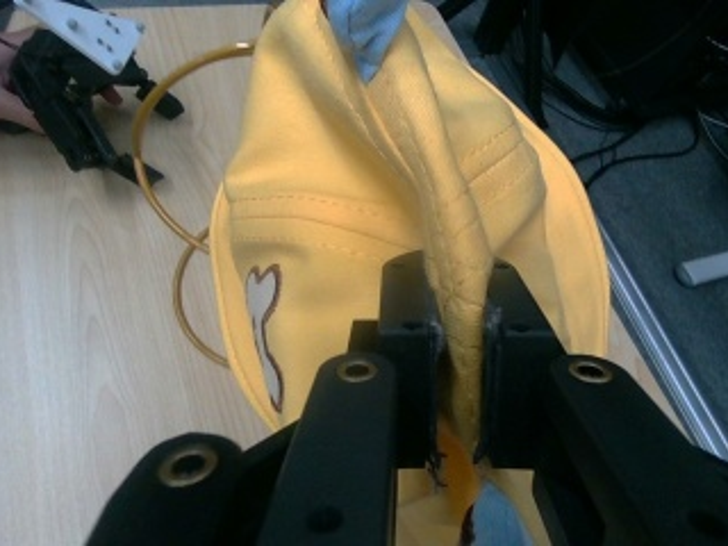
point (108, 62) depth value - 37.6 centimeters.
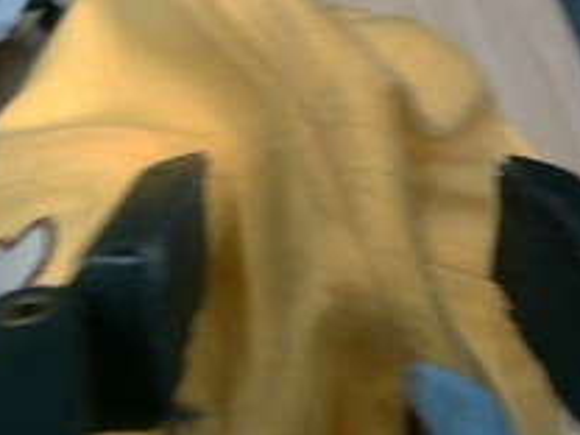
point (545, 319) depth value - 8.5 centimeters.
